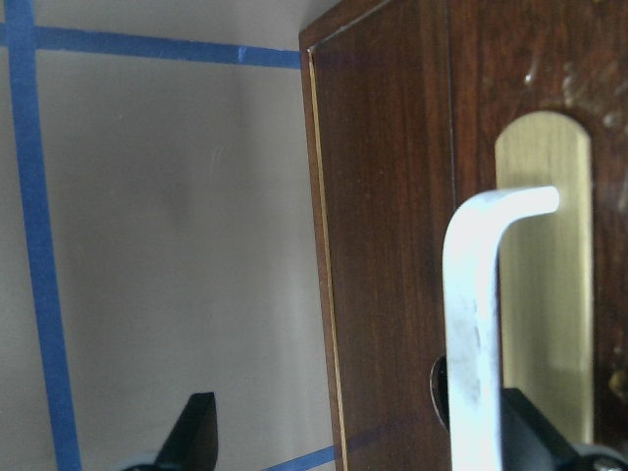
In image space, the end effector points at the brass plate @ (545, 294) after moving up.
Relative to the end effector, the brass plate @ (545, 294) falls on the right.
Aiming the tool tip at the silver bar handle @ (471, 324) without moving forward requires 1.2 in right and 1.5 in up.
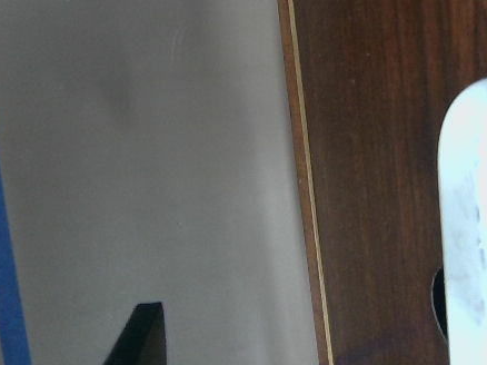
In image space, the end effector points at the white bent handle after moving up.
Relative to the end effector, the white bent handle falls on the right.
